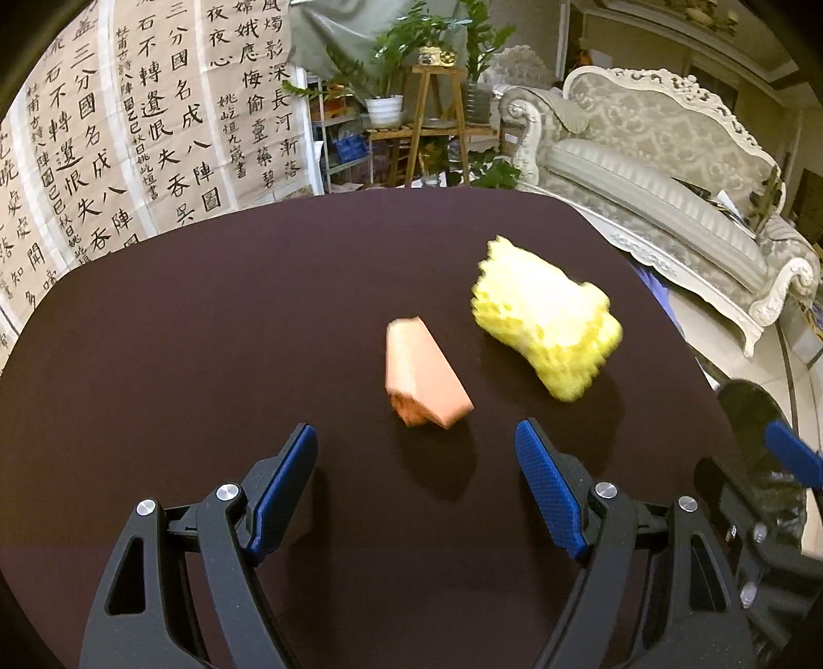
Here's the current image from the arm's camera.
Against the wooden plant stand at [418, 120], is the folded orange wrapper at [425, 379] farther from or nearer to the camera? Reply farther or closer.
closer
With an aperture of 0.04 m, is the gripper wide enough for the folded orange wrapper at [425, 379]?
yes
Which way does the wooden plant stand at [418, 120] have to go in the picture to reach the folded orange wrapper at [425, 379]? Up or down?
down
